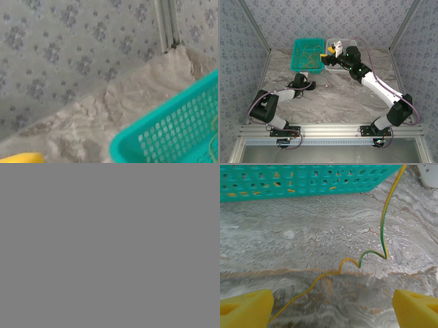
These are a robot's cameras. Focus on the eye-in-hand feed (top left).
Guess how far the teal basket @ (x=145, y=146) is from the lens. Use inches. 19.7 in.
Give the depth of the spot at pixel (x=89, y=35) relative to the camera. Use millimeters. 755 mm.
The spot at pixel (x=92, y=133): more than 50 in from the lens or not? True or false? False.
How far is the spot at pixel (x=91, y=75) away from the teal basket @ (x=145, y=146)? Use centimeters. 34.1 cm.
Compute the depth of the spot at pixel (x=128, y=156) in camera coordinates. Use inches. 18.9 in.
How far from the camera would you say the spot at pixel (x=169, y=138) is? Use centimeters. 51.9 cm.
